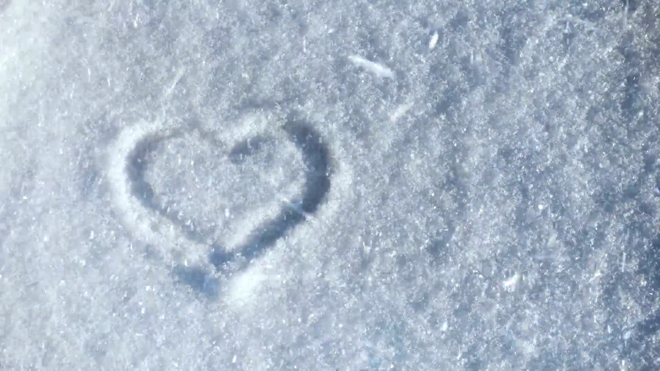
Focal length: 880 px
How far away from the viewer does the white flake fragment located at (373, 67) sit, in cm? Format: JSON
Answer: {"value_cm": 35.1}
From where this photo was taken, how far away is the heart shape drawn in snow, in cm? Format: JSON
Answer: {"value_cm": 35.1}
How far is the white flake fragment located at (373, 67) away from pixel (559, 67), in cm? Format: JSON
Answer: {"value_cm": 7.4}
